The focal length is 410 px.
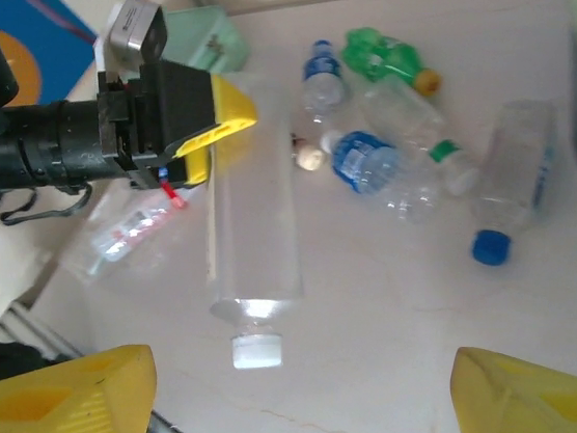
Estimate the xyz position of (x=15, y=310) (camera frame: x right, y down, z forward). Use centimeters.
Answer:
(-48.7, 16.9, 73.0)

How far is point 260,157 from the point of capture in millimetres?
283

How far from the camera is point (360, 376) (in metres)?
0.39

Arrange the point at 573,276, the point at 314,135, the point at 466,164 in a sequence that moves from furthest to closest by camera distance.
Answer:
the point at 314,135, the point at 466,164, the point at 573,276

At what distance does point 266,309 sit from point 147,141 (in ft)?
0.43

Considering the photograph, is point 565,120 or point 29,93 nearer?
point 565,120

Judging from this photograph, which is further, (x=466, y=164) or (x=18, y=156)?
(x=466, y=164)

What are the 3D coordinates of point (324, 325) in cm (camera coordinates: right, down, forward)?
(3.9, 11.7, 43.5)

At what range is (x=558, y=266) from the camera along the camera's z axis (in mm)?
354

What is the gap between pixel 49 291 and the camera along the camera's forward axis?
713mm

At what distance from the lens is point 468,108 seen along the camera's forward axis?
479mm

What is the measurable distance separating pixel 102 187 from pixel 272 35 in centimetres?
44.1

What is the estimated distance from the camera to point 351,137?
0.46m

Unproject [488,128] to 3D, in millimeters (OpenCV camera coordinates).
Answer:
(225, -100, 453)

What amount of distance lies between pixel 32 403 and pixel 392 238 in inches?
15.96

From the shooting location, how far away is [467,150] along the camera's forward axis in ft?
1.49

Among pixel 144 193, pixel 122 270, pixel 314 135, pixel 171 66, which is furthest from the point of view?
pixel 144 193

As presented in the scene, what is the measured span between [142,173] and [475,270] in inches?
12.22

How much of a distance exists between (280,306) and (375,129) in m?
0.31

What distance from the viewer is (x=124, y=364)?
0.08 metres

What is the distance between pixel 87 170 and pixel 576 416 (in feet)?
0.95

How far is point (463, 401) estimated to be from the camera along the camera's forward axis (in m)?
0.09

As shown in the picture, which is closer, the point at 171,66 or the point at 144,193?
the point at 171,66
